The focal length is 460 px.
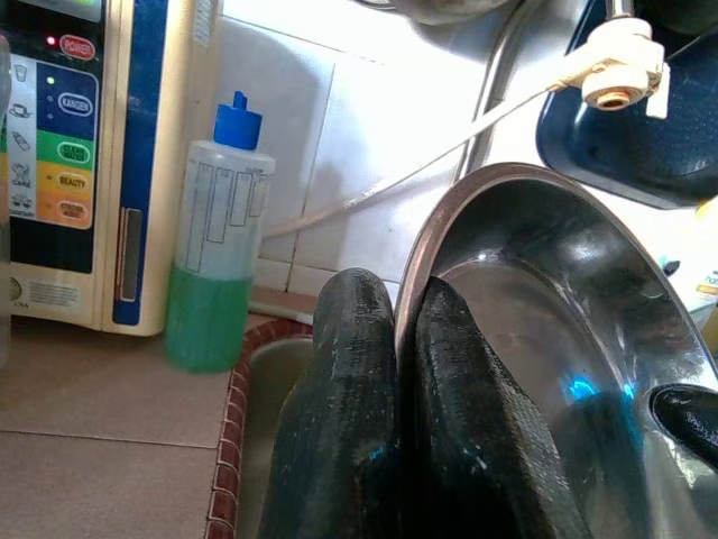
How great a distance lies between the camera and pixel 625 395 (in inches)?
7.69

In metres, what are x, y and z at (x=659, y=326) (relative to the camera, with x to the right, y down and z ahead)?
(0.128, 0.023, 0.189)

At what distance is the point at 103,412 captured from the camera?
11.36 inches

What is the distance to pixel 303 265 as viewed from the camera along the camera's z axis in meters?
0.538

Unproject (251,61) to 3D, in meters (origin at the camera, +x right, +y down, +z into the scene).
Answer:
(-0.110, -0.217, 0.455)

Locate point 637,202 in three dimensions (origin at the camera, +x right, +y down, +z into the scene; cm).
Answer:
(37.7, -9.5, 59.7)

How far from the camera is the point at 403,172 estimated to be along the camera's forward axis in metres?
0.490

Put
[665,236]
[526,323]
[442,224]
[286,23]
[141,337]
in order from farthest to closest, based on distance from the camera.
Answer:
[665,236], [286,23], [141,337], [526,323], [442,224]

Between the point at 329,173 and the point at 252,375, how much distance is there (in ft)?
0.776

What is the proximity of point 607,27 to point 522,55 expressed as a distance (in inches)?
7.40

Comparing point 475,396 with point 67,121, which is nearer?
point 475,396

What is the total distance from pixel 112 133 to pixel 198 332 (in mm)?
150

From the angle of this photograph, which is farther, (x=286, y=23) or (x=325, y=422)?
(x=286, y=23)

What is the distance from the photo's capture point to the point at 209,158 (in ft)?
0.989

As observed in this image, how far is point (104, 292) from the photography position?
1.053ft

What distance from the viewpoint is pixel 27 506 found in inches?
8.70

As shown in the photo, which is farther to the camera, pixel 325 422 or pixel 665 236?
pixel 665 236

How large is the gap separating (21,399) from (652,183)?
66.6 cm

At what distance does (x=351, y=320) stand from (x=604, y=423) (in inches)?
6.46

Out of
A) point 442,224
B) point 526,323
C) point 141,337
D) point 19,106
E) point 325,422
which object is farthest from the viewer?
point 141,337

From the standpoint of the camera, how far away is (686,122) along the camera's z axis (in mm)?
516

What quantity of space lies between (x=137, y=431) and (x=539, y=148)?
1.678ft

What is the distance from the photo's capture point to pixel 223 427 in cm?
30.9
